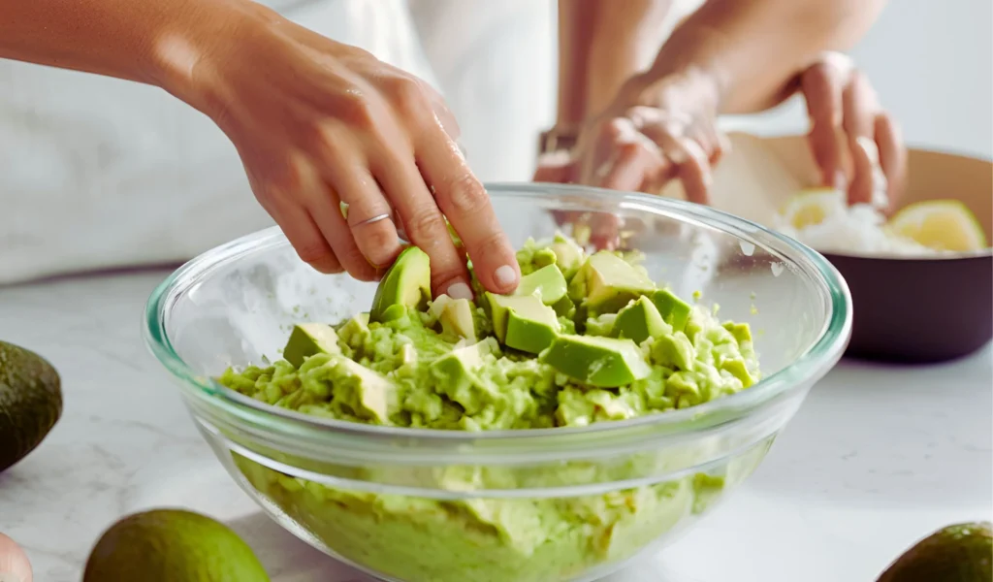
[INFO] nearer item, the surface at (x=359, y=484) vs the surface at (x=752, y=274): surface at (x=359, y=484)
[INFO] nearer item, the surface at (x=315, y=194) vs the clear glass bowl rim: clear glass bowl rim
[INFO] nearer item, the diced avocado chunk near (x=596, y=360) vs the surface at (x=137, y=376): diced avocado chunk near (x=596, y=360)
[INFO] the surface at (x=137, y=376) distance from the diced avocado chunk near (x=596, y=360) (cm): 25.3
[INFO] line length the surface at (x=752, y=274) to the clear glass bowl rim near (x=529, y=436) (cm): 16.9
